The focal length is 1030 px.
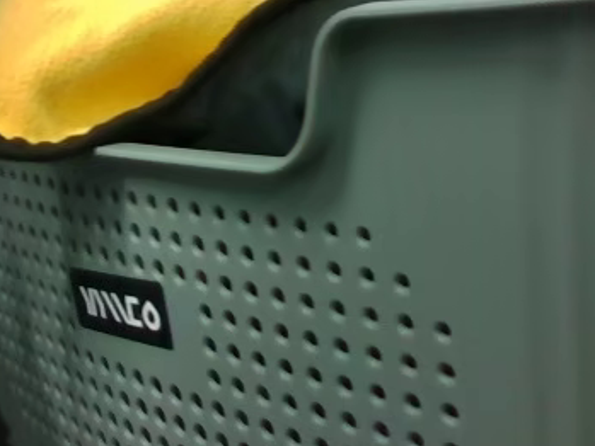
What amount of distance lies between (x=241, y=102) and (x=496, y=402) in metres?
0.116

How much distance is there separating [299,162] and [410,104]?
0.036m

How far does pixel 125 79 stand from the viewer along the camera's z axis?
0.326 m

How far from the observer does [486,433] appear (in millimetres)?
243

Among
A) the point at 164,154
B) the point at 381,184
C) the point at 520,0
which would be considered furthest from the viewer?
the point at 164,154

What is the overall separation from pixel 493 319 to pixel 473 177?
33 millimetres

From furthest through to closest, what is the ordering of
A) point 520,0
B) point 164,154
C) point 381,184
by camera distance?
1. point 164,154
2. point 381,184
3. point 520,0

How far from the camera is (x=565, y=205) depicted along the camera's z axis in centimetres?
21.6

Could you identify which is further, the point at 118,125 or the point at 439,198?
the point at 118,125

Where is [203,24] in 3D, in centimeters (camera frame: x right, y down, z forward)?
(-3.1, -6.6, 33.8)

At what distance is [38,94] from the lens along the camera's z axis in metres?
0.314

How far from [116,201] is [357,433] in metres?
0.109

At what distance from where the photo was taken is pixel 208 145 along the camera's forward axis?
30.1 centimetres

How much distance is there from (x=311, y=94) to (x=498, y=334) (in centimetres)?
6.8

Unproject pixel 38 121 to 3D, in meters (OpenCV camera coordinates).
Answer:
(-0.079, -0.031, 0.313)

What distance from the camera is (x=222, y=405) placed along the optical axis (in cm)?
31.1

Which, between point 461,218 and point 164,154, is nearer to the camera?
point 461,218

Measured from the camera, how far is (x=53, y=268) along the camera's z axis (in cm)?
36.9

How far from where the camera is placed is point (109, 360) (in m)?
0.354

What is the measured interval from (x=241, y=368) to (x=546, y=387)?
97mm

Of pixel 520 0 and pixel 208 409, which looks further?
pixel 208 409

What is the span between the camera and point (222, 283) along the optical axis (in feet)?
0.969

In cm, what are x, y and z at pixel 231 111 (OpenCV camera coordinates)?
(-2.0, -3.3, 30.2)
